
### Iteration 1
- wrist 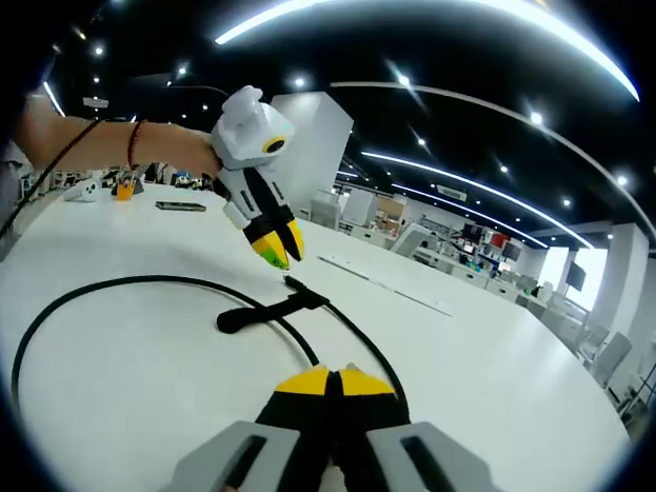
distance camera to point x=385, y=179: 545.8cm

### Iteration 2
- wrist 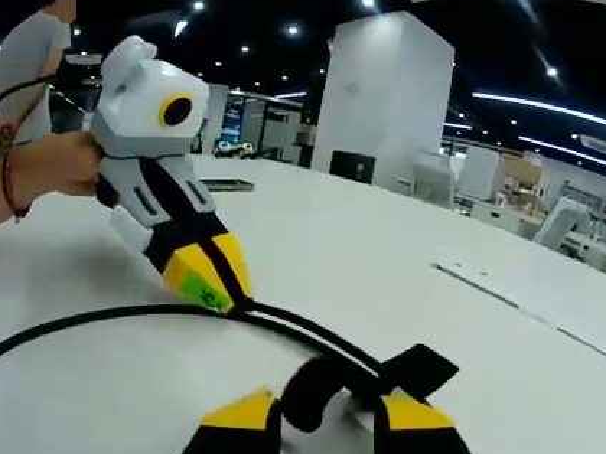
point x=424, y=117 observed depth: 286.1cm
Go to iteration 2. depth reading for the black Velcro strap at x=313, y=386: 11.1cm
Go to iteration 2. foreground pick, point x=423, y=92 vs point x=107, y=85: point x=107, y=85
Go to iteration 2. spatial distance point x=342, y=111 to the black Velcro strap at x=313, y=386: 324.2cm
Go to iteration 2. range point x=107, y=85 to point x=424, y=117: 322.3cm
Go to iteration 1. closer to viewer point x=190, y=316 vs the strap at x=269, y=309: point x=190, y=316
